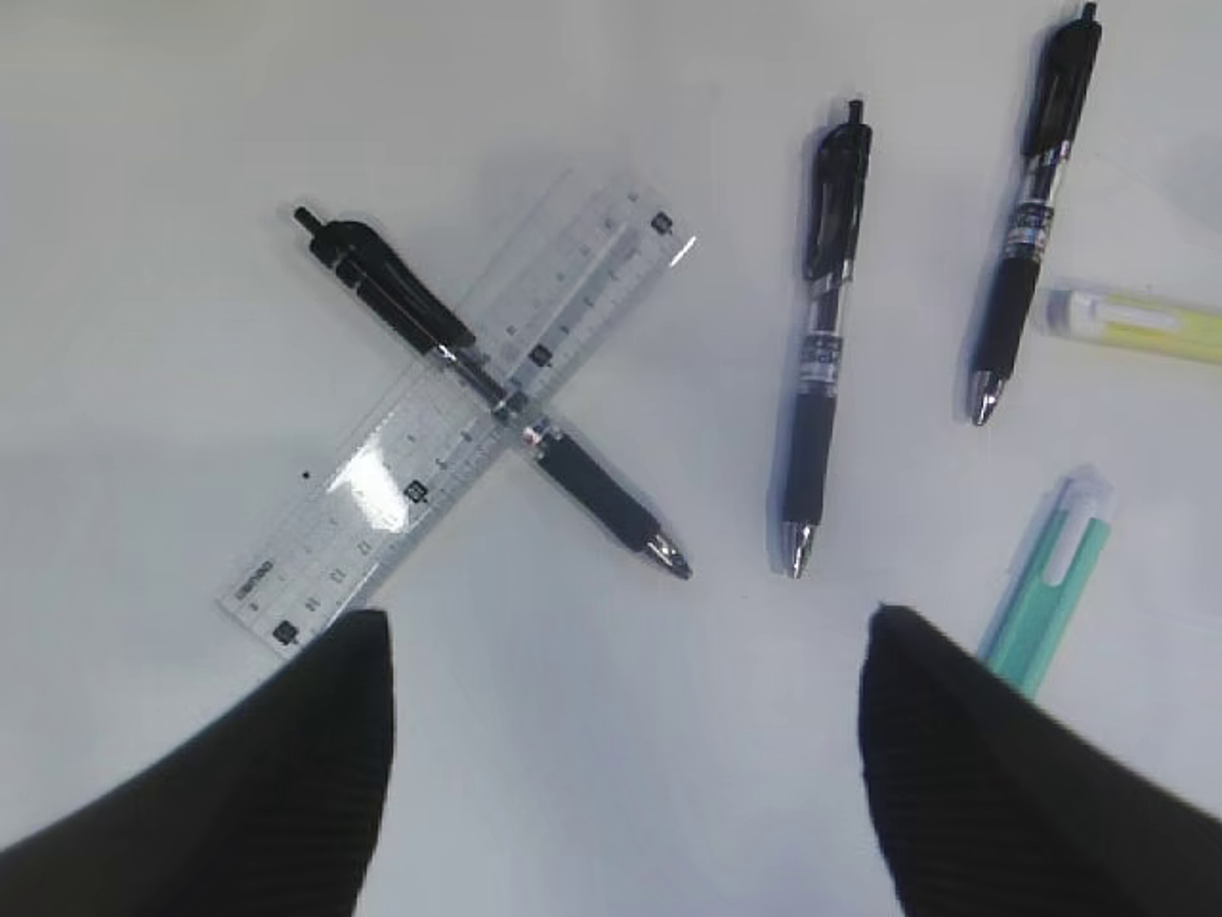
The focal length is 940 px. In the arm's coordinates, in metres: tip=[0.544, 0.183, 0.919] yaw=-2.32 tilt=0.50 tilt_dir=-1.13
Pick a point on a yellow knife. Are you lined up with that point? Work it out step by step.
Yellow knife: pixel (1146, 323)
Where the gripper would land: (519, 588)
Offset right in the image ≈ 0.196 m
Offset up in the image ≈ 0.083 m
Image right, in the arm's axes = (cos(yaw), sin(yaw)) = (cos(-2.32), sin(-2.32)) = (-0.681, -0.732)
Image up, in the arm's axes = (-sin(yaw), cos(yaw)) = (0.732, -0.681)
Move = offset right * image right + offset up * image up = 0.196 * (-0.681, -0.732) + 0.083 * (0.732, -0.681) = (-0.073, -0.200) m
Target = tip + move = (0.544, 0.183) + (-0.073, -0.200) = (0.471, -0.017) m
Length of the move = sqrt((-0.073)^2 + (-0.200)^2) = 0.213 m
Lined up (within 0.02 m)? 0.213 >= 0.02, so no
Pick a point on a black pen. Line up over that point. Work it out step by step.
Black pen: pixel (592, 493)
Where the gripper would land: (519, 588)
Offset right in the image ≈ 0.019 m
Offset up in the image ≈ 0.026 m
Image right, in the arm's axes = (cos(yaw), sin(yaw)) = (cos(-2.32), sin(-2.32)) = (-0.681, -0.732)
Image up, in the arm's axes = (-sin(yaw), cos(yaw)) = (0.732, -0.681)
Move = offset right * image right + offset up * image up = 0.019 * (-0.681, -0.732) + 0.026 * (0.732, -0.681) = (0.006, -0.032) m
Target = tip + move = (0.544, 0.183) + (0.006, -0.032) = (0.550, 0.151) m
Length of the move = sqrt(0.006^2 + (-0.032)^2) = 0.033 m
Already lined up (within 0.02 m)? 0.033 >= 0.02, so no
